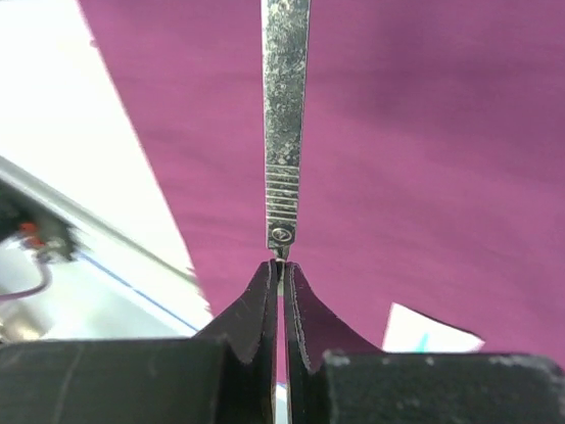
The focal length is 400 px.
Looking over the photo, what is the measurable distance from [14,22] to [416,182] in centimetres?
30.1

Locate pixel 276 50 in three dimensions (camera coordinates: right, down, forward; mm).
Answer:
(-1, -36, 90)

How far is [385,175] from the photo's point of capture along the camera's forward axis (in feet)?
0.667

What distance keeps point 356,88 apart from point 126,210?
26.1 cm

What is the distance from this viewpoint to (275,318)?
9.1 cm

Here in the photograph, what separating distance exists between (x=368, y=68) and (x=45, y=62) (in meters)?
0.252

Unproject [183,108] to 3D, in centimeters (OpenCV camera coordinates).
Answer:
(-6.1, -6.3, 24.8)

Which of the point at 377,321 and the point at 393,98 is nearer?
the point at 393,98

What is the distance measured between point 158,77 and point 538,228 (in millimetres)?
219

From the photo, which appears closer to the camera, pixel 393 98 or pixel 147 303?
pixel 393 98

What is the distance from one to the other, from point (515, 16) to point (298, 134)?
9.8 cm

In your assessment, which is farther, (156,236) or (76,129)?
(156,236)

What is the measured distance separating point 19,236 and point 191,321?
0.260 m

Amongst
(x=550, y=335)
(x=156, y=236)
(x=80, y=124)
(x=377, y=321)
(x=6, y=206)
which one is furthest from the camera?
(x=6, y=206)

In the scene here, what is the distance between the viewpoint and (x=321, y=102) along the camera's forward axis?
19.8 cm

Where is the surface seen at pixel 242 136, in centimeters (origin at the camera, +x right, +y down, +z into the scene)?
(-2.3, -4.4, 23.7)

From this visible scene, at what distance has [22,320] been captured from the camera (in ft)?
2.641

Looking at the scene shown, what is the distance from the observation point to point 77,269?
1.715 ft

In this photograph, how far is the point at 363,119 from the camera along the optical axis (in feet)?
0.629

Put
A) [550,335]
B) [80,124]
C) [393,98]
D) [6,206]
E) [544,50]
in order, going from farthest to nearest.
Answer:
[6,206]
[80,124]
[550,335]
[393,98]
[544,50]

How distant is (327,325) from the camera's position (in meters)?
0.087

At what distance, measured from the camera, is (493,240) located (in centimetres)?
19.4

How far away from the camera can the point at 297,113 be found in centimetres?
10.0
